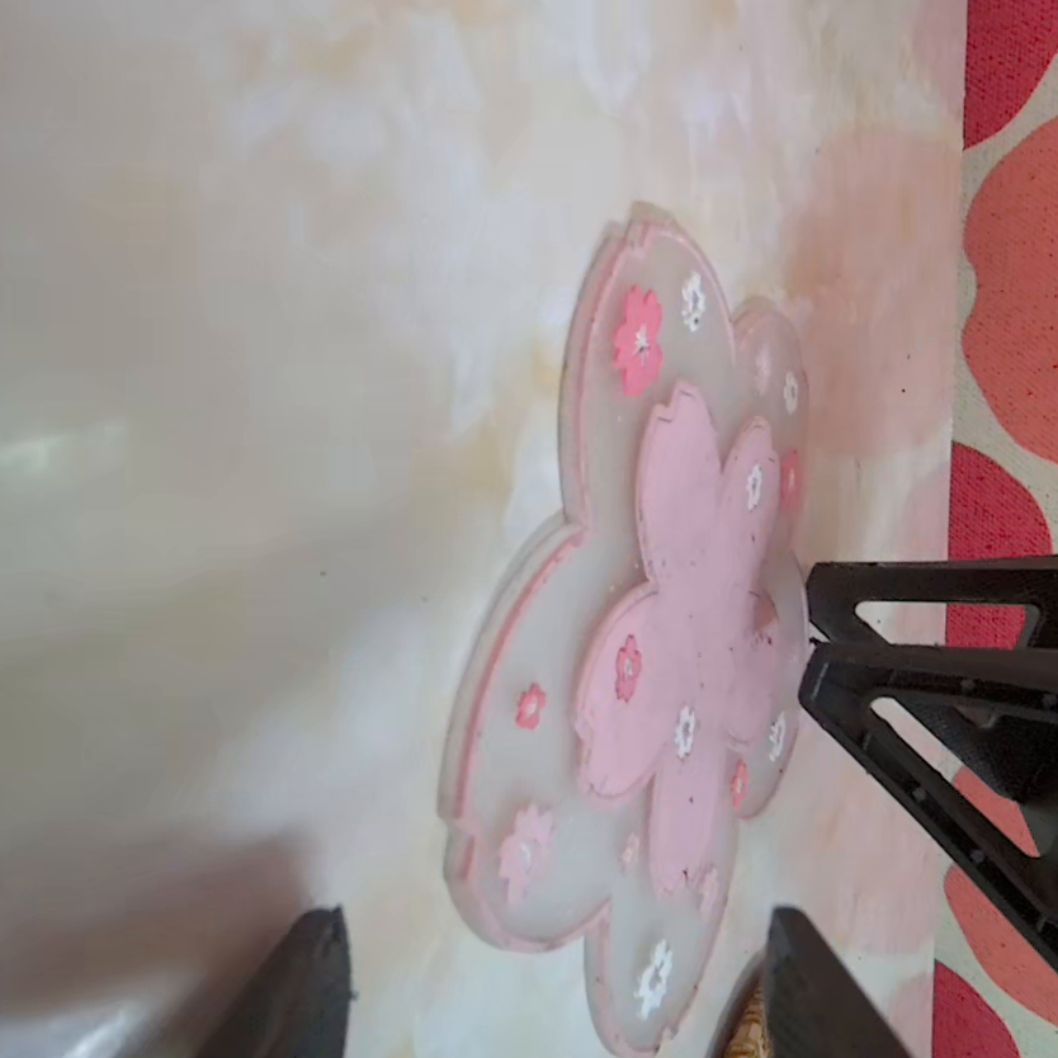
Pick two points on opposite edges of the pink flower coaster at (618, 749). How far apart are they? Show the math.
Real size: about 13.4 cm
Edge pixels: (556, 945), (754, 301)
Apparent size = sqrt((754 - 556)^2 + (945 - 301)^2) = 674 px
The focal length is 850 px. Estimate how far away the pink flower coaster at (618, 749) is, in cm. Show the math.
Depth = focal length * real size / apparent size = 850 * 13.4 / 674 = 16.9 cm
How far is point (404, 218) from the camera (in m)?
0.104
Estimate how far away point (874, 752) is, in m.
0.190
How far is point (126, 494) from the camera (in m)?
0.077
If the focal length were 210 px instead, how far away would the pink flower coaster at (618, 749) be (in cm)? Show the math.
Depth = focal length * real size / apparent size = 210 * 13.4 / 674 = 4.2 cm
